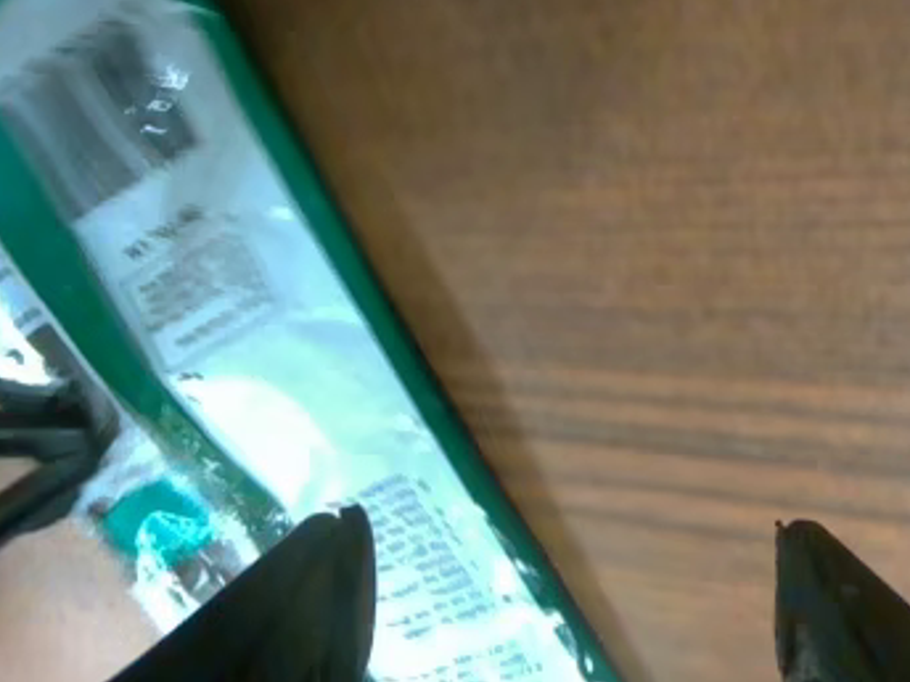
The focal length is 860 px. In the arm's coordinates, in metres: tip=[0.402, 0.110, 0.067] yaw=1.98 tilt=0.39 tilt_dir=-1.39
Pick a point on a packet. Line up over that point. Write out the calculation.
Packet: at (30, 136)
Going straight down, the gripper lands at: (705, 314)
Offset right in the picture: about -0.147 m
Offset up in the picture: about 0.026 m
Picture right, in the arm's axes = (cos(yaw), sin(yaw)) = (cos(1.98), sin(1.98)) = (-0.398, 0.917)
Picture up, in the arm's axes = (-sin(yaw), cos(yaw)) = (-0.917, -0.398)
Move = offset right * picture right + offset up * picture up = -0.147 * (-0.398, 0.917) + 0.026 * (-0.917, -0.398) = (0.035, -0.145) m
New position = tip + move = (0.402, 0.110) + (0.035, -0.145) = (0.437, -0.035) m
Length of the move = sqrt(0.035^2 + (-0.145)^2) = 0.149 m
Lined up to begin with (within 0.02 m)? 0.149 >= 0.02, so no
